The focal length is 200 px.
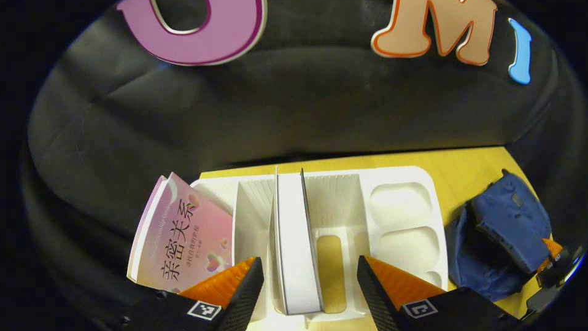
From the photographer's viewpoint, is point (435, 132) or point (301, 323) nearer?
point (301, 323)

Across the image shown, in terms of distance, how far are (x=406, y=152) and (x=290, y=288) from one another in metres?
0.515

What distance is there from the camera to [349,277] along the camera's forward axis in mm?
299

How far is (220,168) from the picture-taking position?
542 millimetres

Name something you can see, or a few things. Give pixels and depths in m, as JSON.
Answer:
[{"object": "white bookshelf", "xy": [402, 211], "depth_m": 0.219}, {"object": "pink book", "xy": [181, 242], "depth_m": 0.195}, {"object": "white-edged book", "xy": [295, 248], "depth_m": 0.142}]

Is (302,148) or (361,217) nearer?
(361,217)

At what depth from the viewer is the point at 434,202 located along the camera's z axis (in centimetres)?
20.3

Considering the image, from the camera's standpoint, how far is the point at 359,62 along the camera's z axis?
262 mm

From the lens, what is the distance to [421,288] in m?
0.072

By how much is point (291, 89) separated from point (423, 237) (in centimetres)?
32.4

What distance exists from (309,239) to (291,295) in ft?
0.175

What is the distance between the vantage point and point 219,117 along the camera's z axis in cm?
36.2

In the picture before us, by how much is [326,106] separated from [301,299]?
34.0 centimetres

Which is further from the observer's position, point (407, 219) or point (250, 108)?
point (250, 108)

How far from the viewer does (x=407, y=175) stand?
0.780 feet

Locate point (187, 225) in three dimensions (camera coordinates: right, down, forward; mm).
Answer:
(-138, 84, 214)

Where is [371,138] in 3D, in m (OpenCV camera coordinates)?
(0.183, -0.075, 0.437)

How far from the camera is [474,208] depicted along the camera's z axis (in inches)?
10.33
